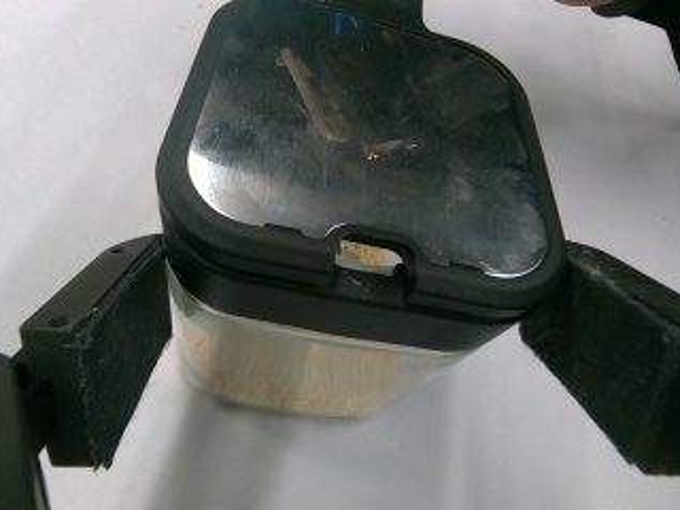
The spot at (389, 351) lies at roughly 9.0 cm from the camera.
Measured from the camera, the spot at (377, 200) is 7.9 cm away.
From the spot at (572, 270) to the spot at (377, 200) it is 4.0 cm.
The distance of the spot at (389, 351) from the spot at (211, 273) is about 3.8 cm.
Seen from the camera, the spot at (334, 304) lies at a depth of 7.6 cm.
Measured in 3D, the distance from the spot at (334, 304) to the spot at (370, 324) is 0.9 cm.
